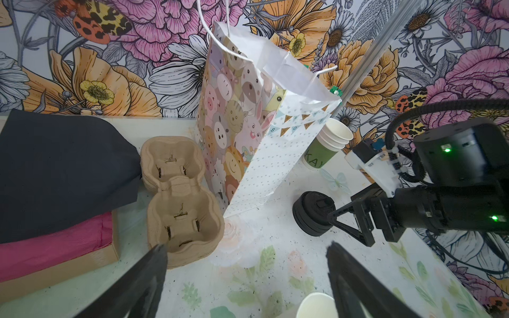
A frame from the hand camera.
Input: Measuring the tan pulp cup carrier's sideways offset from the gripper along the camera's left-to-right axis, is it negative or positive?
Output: negative
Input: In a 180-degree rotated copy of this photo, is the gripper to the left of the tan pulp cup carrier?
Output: yes
